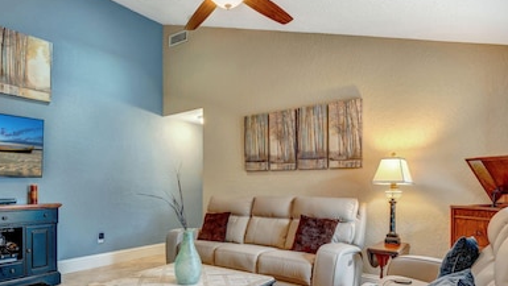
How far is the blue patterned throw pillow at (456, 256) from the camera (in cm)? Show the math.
Opposite edges: (472, 236), (441, 276)
Real span ~ 26.6 cm
Apparent span = sqrt((472 - 441)**2 + (276 - 236)**2) = 51 px
Focal length ~ 350 px
Distance = focal length * real span / apparent span = 350 * 26.6 / 51 = 182.5 cm
